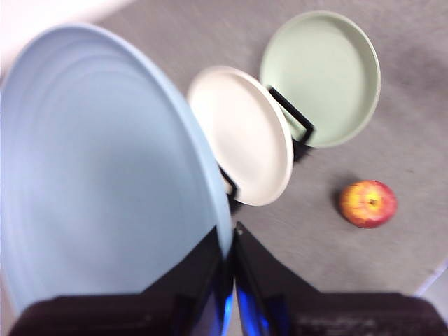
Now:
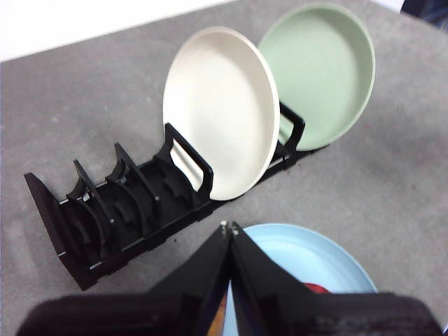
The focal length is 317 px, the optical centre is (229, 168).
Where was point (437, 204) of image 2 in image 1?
[428, 186]
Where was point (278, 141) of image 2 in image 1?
[292, 137]
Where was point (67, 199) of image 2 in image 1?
hidden
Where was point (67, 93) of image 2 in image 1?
hidden
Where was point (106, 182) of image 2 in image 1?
hidden
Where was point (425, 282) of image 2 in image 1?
[407, 258]
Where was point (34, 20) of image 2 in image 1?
[47, 14]
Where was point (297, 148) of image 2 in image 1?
[309, 145]
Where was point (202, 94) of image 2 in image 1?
[223, 112]
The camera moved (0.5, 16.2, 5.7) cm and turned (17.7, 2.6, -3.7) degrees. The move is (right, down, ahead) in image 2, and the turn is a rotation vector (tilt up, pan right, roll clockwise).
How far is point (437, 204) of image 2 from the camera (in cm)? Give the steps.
Same point in image 1: (428, 186)
Lens distortion: small
Corrected for the turn = (428, 186) rotated by (-17.7, -2.6, 3.7) degrees = (417, 301)
Shift in y = 301 − 204 = 97 px
Pixels from centre = 301 − 168 = 133 px
Depth = (focal length × move down − pixels from centre × move ahead) / shift = (317 × 16.2 − 133 × 5.7) / 97 = (5135.4 − 758.1) / 97 = 4377.3 / 97 = 45.1 cm
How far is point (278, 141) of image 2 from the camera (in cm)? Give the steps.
Same point in image 1: (292, 137)
Lens distortion: small
Corrected for the turn = (292, 137) rotated by (-17.7, -2.6, 3.7) degrees = (277, 240)
Shift in y = 240 − 141 = 99 px
Pixels from centre = 240 − 168 = 72 px
Depth = (focal length × move down − pixels from centre × move ahead) / shift = (317 × 16.2 − 72 × 5.7) / 99 = (5135.4 − 410.4) / 99 = 4725 / 99 = 47.7 cm
